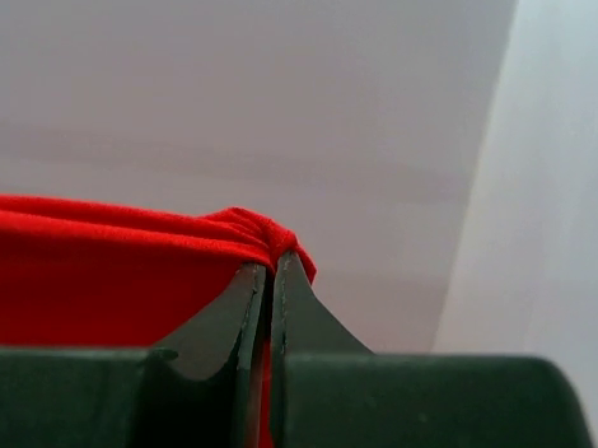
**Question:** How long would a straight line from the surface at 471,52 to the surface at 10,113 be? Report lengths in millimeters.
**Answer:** Close to 673 mm.

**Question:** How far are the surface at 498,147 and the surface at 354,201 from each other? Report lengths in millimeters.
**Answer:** About 222 mm apart.

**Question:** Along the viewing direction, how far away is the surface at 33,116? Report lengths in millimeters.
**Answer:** The surface at 33,116 sits about 719 mm away.

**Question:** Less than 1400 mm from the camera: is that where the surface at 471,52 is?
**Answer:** Yes.

